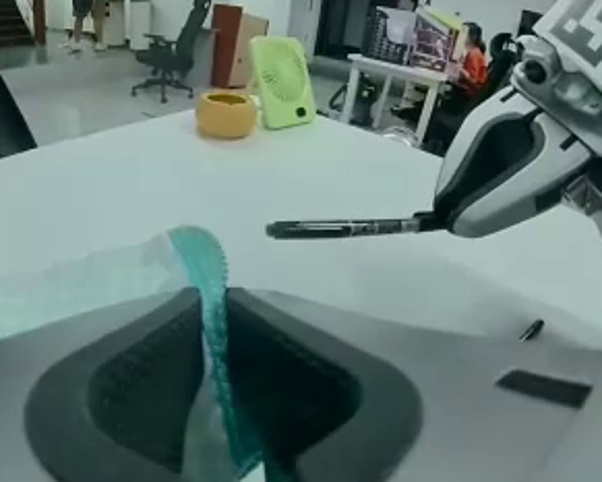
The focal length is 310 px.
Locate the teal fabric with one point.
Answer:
(212,325)

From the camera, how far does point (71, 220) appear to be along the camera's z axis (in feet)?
0.765

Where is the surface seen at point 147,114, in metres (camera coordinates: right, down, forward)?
(-1.238, -1.005, 2.199)

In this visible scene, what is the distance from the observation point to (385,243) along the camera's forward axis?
0.328 meters

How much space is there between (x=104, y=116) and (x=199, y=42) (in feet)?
4.908

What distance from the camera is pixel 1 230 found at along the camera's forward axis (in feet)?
0.633

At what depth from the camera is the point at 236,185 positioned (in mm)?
349

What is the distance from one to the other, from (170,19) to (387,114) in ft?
9.388

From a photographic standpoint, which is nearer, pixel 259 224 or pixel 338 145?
pixel 259 224

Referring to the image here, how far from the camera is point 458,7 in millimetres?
3591

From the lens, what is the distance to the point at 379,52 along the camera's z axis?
167.5cm

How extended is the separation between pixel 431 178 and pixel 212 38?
3364 mm

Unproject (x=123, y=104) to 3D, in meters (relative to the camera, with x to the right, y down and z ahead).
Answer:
(-1.570, -1.176, 2.290)

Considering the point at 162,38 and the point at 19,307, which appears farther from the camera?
the point at 162,38

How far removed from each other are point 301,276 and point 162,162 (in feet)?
0.724

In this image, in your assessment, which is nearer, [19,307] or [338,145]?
[19,307]

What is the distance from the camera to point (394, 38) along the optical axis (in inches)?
63.36

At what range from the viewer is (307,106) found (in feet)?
1.804
